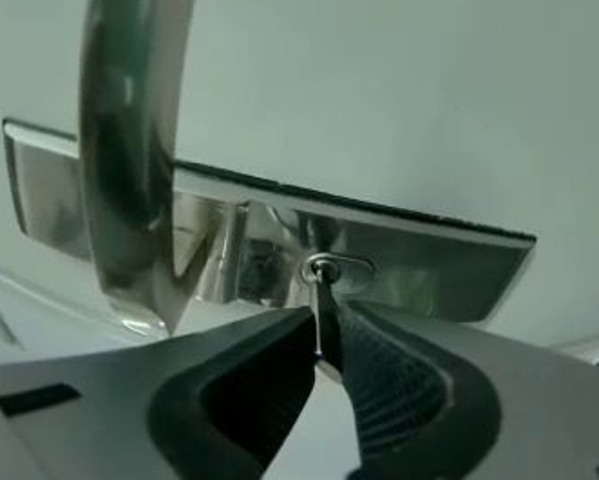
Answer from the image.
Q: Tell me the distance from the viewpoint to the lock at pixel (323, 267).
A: 15.4 centimetres.
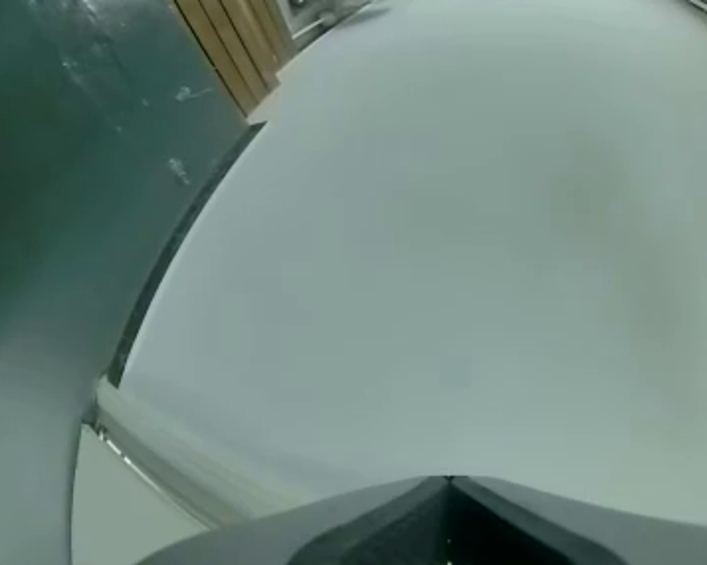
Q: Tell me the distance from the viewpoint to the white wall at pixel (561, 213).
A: 50.8 centimetres.
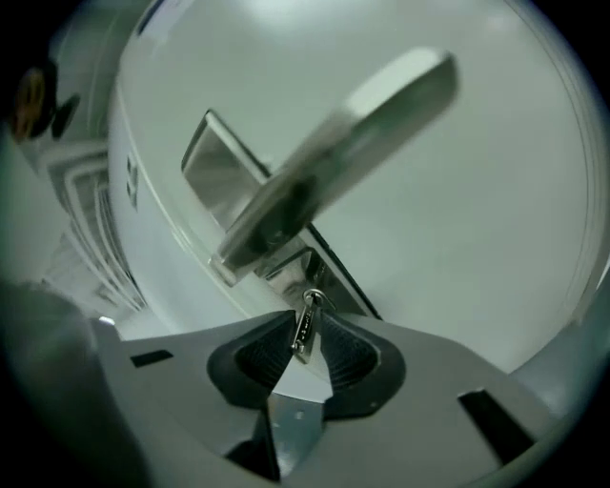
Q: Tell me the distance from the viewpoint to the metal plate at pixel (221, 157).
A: 10.1 centimetres.
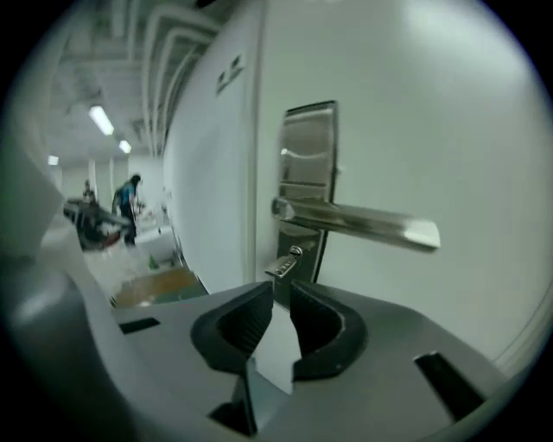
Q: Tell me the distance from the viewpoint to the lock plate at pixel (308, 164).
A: 16.0 centimetres.
